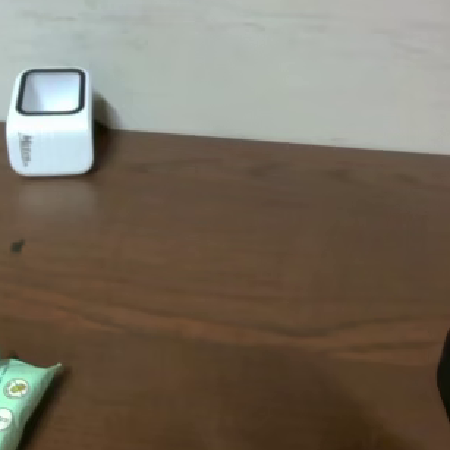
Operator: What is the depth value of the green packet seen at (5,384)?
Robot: ~255 mm
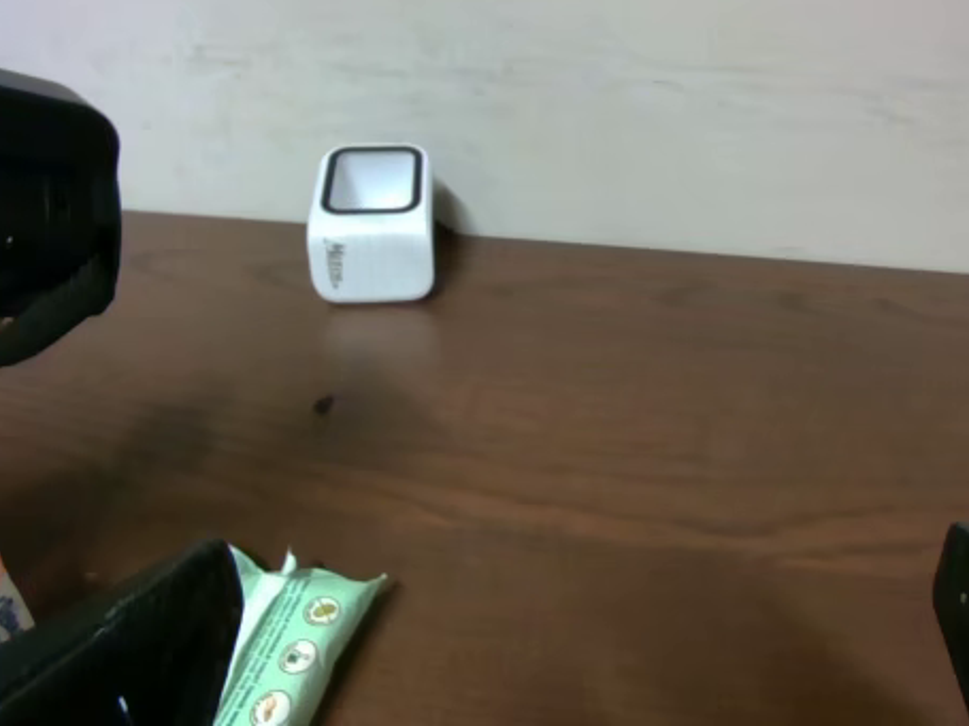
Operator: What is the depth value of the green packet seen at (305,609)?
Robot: ~254 mm
